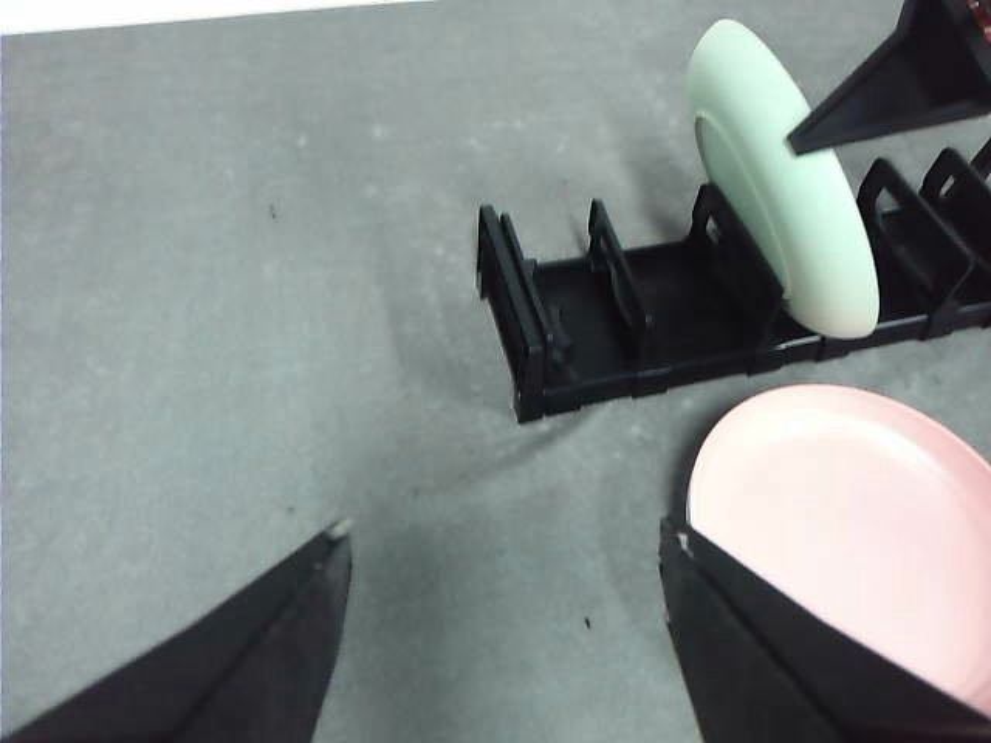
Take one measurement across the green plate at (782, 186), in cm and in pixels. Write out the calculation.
Real size ≈ 18.5 cm
Opposite edges: (702, 38), (863, 337)
Size in pixels = √((863 - 702)² + (337 - 38)²) = 340 px
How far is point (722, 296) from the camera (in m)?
0.500
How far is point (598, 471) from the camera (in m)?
0.435
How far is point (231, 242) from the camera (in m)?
0.525
